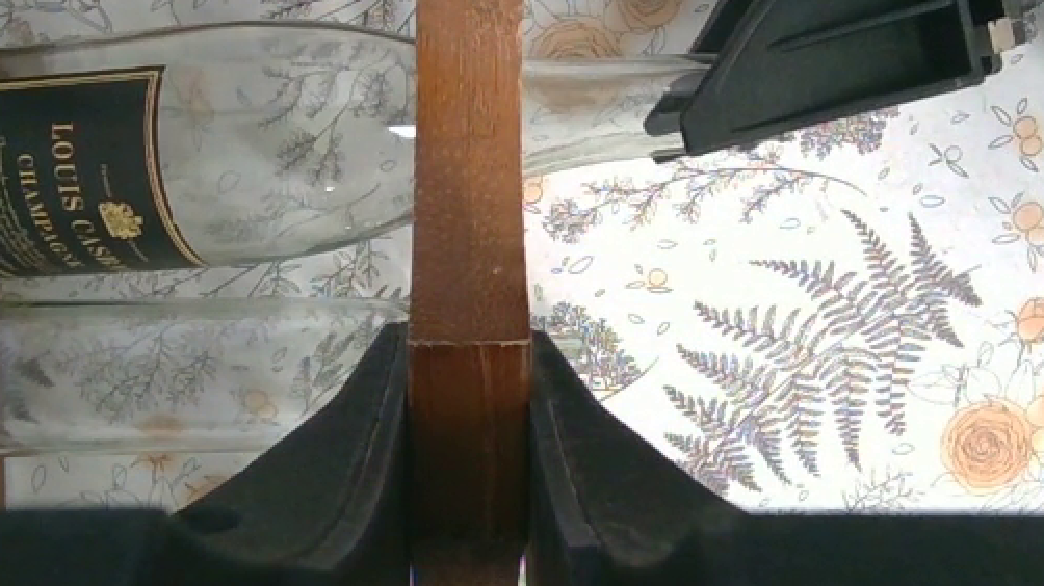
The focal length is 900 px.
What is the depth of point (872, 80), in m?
0.254
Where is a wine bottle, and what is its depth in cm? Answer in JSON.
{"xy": [194, 146], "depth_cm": 26.9}
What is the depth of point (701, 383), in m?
0.376
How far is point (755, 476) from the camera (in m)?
0.380
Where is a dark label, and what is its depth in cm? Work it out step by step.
Position in the image: (46, 163)
Edges: (54, 78), (71, 272)
Span in the image = sqrt((71 - 54)^2 + (272 - 78)^2) = 195 px
Actual span ≈ 6.2 cm
Depth = focal length * actual span / span in the image = 900 * 6.2 / 195 = 28.6 cm
